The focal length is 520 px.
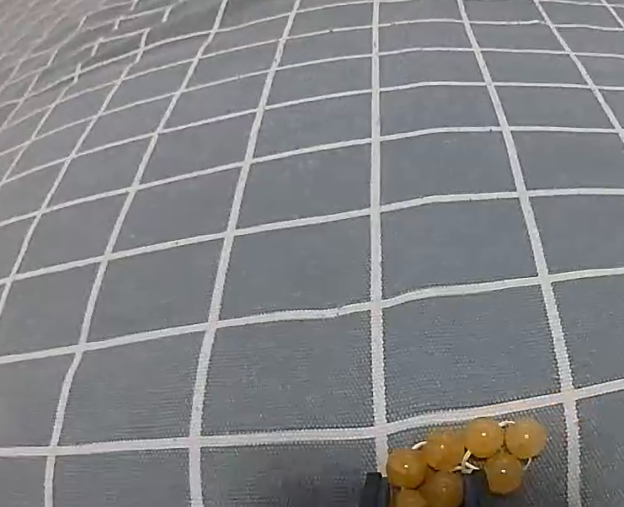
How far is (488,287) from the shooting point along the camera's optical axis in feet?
0.46

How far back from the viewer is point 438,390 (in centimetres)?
12.3

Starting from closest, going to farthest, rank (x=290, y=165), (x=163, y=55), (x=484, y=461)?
1. (x=484, y=461)
2. (x=290, y=165)
3. (x=163, y=55)

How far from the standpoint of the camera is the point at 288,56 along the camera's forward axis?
0.26 m

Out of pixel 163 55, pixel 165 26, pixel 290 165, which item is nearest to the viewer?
pixel 290 165

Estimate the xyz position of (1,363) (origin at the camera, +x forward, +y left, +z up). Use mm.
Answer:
(163, 116, -32)

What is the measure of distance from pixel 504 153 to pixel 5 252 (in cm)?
21.0

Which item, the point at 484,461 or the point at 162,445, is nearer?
the point at 484,461

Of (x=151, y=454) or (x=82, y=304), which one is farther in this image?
(x=82, y=304)

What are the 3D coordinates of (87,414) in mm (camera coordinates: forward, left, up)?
(140, 69, -44)

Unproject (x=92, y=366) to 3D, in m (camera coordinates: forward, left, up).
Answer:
(0.152, 0.071, -0.032)

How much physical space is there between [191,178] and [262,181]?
3.2cm

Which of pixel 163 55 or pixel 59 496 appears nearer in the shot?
pixel 59 496

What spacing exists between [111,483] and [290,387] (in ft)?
0.19

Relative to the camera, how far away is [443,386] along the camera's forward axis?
12.3 centimetres

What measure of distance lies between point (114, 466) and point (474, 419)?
9.8 centimetres

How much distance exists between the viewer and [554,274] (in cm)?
13.9

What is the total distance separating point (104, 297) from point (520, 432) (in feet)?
0.46

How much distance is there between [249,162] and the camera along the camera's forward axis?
201 mm

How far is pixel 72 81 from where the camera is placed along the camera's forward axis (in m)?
0.31

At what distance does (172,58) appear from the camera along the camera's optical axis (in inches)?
11.28

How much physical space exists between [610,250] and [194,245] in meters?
0.14

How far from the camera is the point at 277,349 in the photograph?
0.463ft
